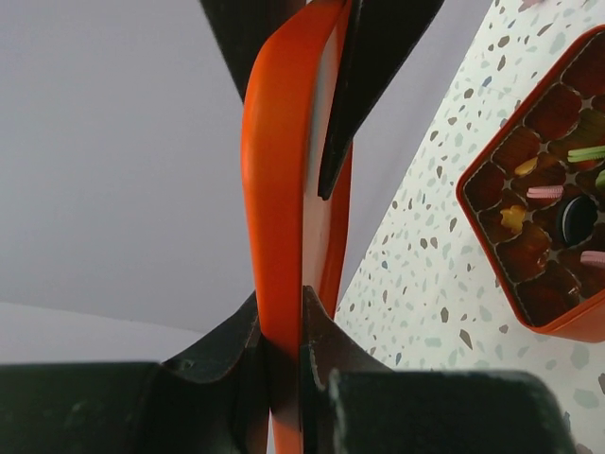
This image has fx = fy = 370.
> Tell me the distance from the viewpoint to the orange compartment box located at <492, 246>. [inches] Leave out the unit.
13.4
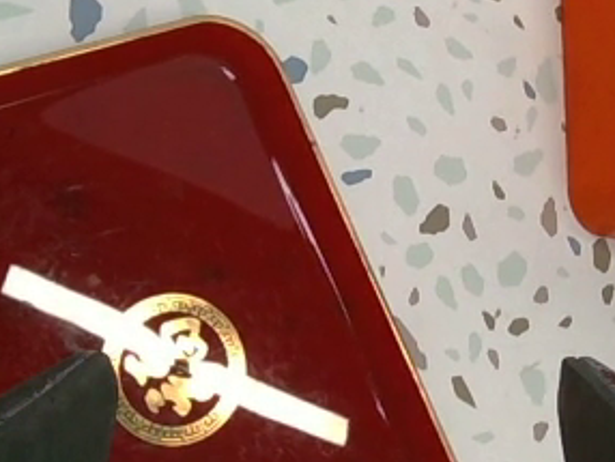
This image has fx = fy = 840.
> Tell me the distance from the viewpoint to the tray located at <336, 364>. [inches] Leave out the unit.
13.7
